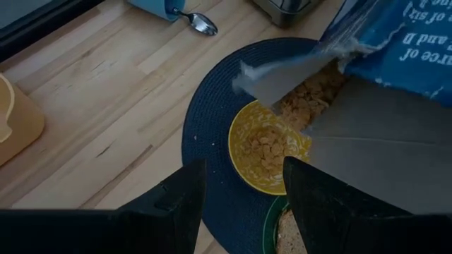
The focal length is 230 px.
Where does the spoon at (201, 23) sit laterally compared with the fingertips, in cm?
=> About 5 cm to the left, I think.
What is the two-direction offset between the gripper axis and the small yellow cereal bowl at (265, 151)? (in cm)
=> You'd move 4 cm to the right and 8 cm down.
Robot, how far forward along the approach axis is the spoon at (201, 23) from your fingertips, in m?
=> Still 0.33 m.
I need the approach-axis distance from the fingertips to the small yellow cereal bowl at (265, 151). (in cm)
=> The small yellow cereal bowl at (265, 151): 19 cm.
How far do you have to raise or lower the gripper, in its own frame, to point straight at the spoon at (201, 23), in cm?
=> The TCP, moving up or down in the tool frame to center on the spoon at (201, 23), needs to go 9 cm up.
